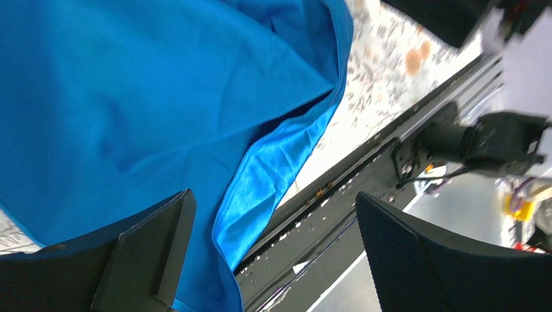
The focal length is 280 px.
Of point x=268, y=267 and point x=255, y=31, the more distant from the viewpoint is point x=268, y=267.
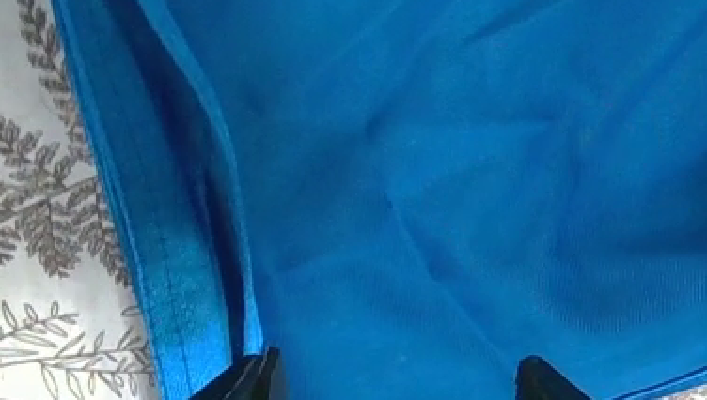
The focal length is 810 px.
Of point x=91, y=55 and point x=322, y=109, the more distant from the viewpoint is point x=322, y=109.
